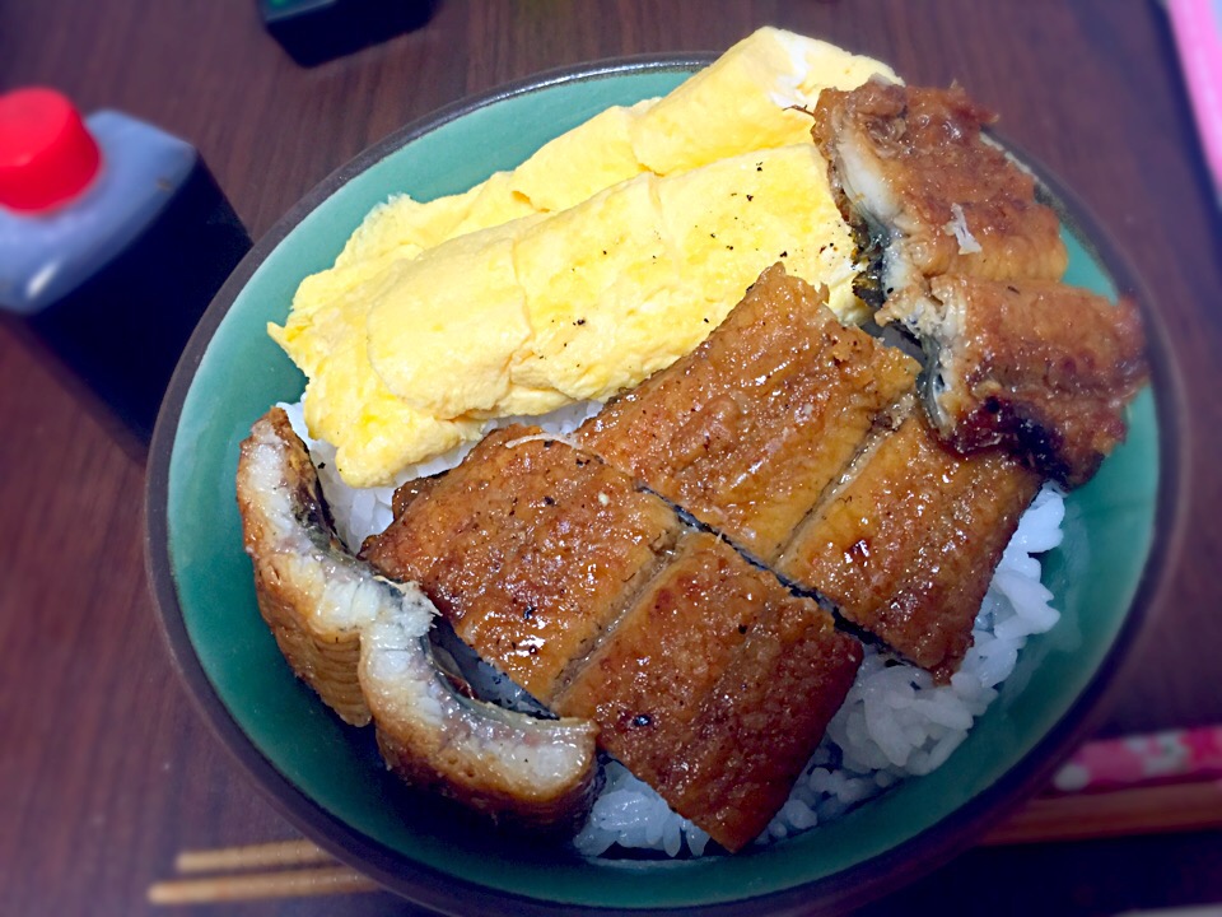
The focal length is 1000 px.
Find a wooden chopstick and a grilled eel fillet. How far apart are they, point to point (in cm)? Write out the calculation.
Wooden chopstick: at (261, 887), depth ≈ 16.2 cm
Grilled eel fillet: at (625, 622), depth ≈ 14.7 cm
Difference across the image ≈ 7.4 cm
Depth difference = 16.2 - 14.7 = 1.5 cm
Straight-line distance = √(difference across the image² + depth difference²) = √(7.4² + 1.5²) = 7.6 cm
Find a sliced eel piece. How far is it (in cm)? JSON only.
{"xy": [391, 652], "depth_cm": 14.3}
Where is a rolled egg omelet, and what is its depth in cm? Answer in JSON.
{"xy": [574, 263], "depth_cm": 16.8}
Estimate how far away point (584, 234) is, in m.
0.169
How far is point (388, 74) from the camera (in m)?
0.232
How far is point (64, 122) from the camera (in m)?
0.123
